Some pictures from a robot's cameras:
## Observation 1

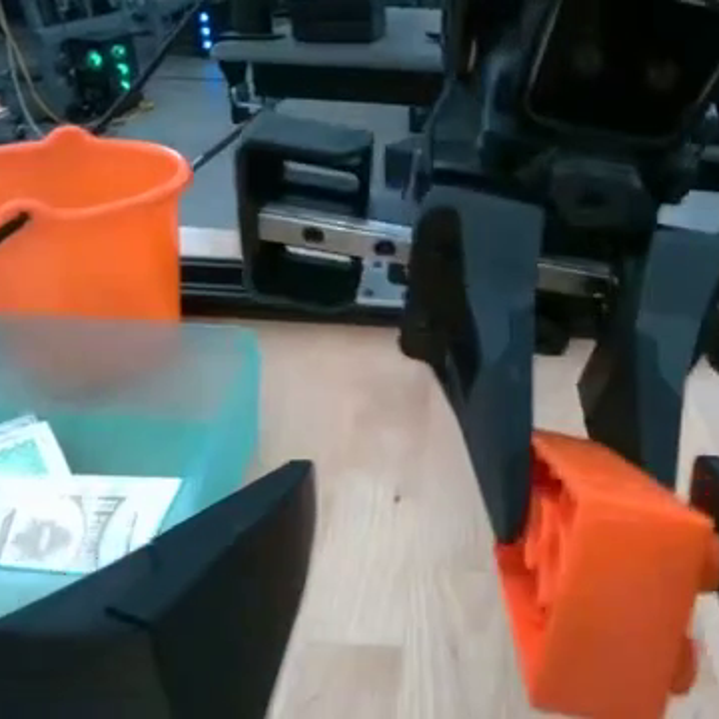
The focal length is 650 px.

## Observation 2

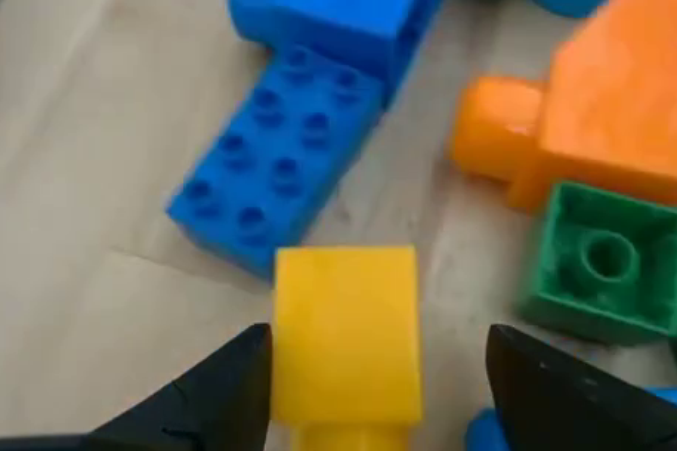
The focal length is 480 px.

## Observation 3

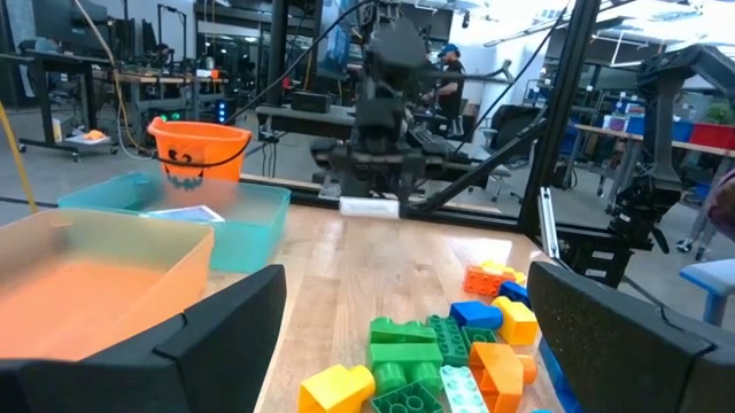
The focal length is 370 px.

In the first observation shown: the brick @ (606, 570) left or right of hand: Right
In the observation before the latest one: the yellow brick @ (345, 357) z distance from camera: 0.100 meters
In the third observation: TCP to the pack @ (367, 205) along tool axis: 0.341 meters
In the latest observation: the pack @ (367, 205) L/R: Left
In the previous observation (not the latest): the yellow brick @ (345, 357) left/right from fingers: Left 0.009 meters
